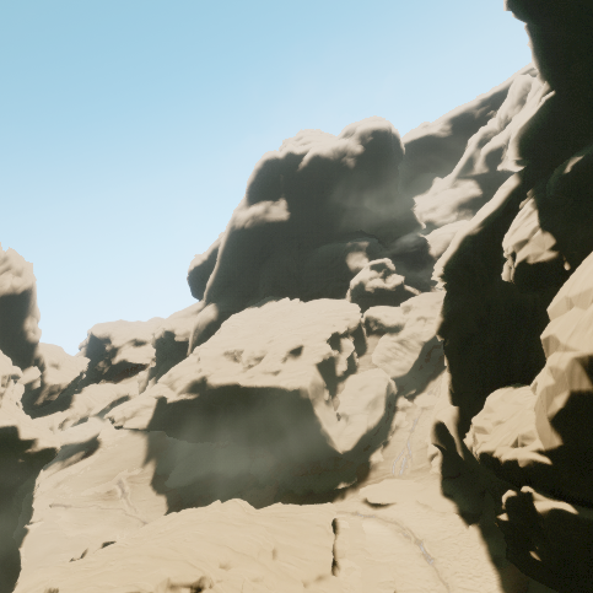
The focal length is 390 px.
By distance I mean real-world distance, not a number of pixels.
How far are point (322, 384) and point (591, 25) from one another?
3513 cm

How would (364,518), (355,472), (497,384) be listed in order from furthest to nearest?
(355,472), (364,518), (497,384)

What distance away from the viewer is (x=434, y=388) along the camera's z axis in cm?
4535

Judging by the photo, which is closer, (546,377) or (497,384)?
(546,377)

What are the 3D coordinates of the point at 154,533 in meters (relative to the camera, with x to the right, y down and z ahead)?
(-10.11, 16.90, 26.60)

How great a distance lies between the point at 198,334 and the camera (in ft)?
250

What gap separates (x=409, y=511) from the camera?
1212 inches

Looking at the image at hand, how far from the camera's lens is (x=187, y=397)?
1879 inches

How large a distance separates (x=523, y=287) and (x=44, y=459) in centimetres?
5188

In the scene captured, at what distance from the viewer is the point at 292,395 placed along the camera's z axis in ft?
140

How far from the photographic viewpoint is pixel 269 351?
164 feet

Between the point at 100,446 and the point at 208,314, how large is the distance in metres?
34.8

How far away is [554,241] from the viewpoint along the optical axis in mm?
18424

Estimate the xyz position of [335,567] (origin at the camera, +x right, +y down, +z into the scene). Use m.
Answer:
(2.62, 17.95, 24.56)

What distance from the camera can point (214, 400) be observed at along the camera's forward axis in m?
47.6

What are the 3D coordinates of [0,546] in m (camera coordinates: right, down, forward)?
(-30.61, 25.99, 38.55)

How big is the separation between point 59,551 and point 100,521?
9954 millimetres

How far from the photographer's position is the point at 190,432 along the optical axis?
51710mm

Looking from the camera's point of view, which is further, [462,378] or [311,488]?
[311,488]

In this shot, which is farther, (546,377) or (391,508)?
(391,508)

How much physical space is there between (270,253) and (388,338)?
120 feet

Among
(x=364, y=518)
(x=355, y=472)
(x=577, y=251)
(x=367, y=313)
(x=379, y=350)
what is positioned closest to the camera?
(x=577, y=251)

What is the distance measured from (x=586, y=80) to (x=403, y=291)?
140 ft
